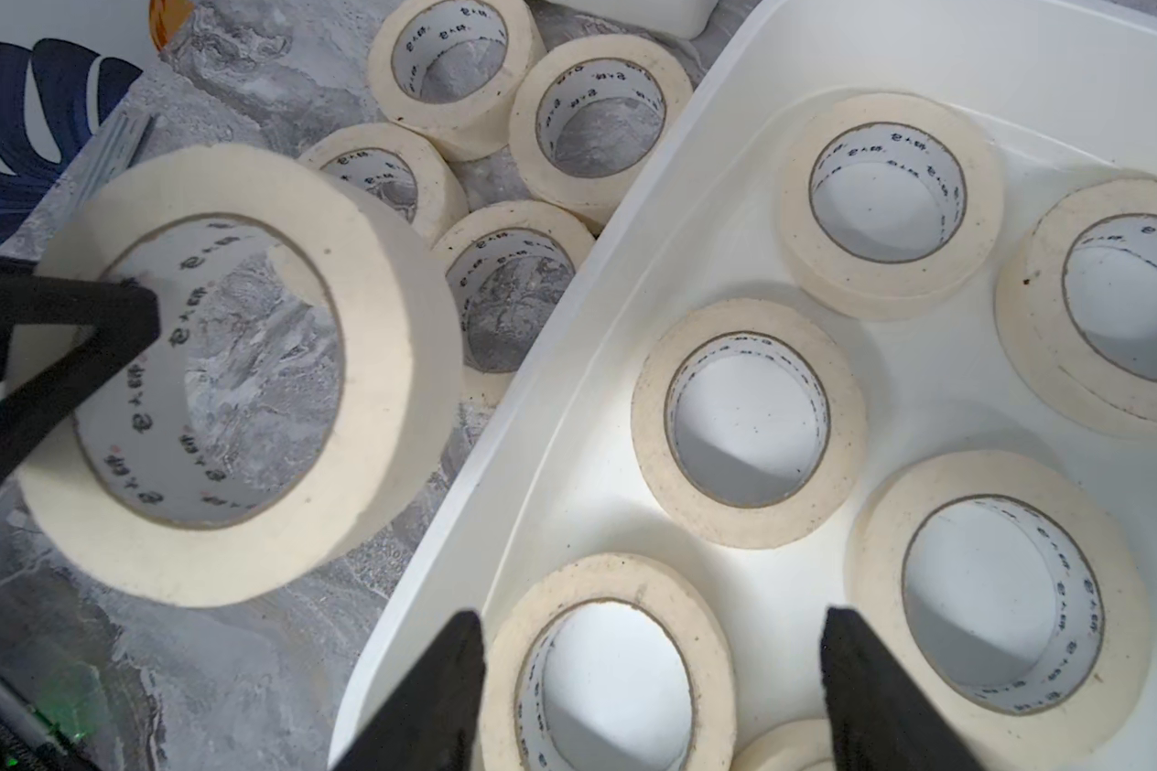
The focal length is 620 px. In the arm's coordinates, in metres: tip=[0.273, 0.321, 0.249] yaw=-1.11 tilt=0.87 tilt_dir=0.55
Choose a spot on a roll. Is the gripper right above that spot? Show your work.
Roll: at (606, 710)
Going straight down, the gripper lands at: (709, 600)
Offset right in the image ≈ -0.052 m
Offset up in the image ≈ -0.047 m
Image right, in the arm's axes = (cos(yaw), sin(yaw)) = (cos(-1.11), sin(-1.11)) = (0.445, -0.896)
Image up, in the arm's axes = (-sin(yaw), cos(yaw)) = (0.896, 0.445)
Move = offset right · image right + offset up · image up = -0.052 · (0.445, -0.896) + (-0.047) · (0.896, 0.445) = (-0.065, 0.026) m
New position = tip + move = (0.273, 0.321) + (-0.065, 0.026) = (0.208, 0.347) m
Length of the move = √((-0.065)² + 0.026²) = 0.070 m
Lined up (within 0.02 m)? 0.070 ≥ 0.02, so no
